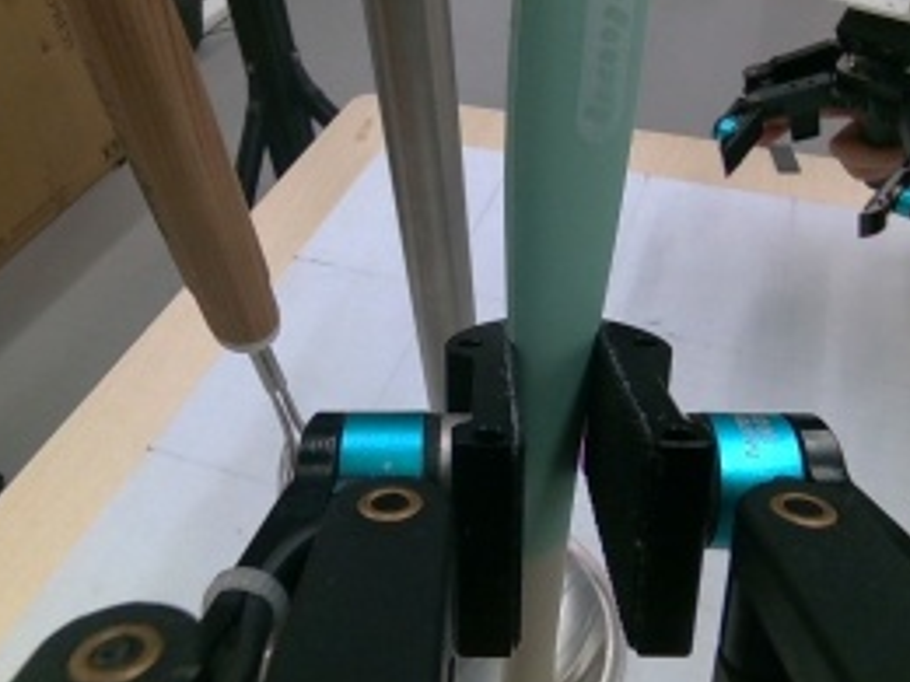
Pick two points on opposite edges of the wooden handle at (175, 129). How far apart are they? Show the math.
Actual span ≈ 1.7 cm
Edges: (127, 148), (212, 115)
Span in pixels = √((212 − 127)² + (148 − 115)²) = 91 px
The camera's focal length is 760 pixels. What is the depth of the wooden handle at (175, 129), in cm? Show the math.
Depth = focal length × actual span ÷ span in pixels = 760 × 1.7 ÷ 91 = 14.2 cm
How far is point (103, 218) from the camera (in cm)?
173.7
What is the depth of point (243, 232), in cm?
16.4
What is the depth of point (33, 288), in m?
1.579
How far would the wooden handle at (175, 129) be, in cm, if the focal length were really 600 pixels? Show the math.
Depth = focal length × actual span ÷ span in pixels = 600 × 1.7 ÷ 91 = 11.2 cm
